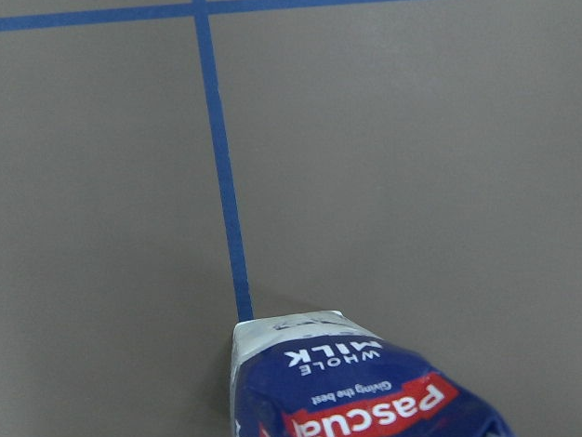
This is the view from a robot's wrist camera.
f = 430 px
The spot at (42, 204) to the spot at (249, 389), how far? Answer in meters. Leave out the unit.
0.208
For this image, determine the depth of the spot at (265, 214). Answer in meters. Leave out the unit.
0.304
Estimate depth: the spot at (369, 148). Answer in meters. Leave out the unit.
0.320
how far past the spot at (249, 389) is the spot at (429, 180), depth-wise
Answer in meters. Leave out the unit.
0.164
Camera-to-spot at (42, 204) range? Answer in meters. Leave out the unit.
0.286
